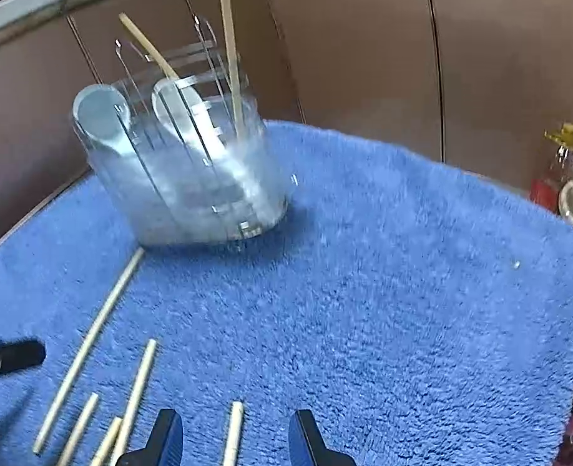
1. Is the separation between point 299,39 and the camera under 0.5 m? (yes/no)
No
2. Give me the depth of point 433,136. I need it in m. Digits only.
0.989
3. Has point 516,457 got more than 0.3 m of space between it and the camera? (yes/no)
No
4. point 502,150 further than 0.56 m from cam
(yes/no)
Yes
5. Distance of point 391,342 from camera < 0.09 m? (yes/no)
No
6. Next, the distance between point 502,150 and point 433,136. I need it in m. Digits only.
0.195
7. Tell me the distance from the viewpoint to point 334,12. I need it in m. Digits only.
0.907
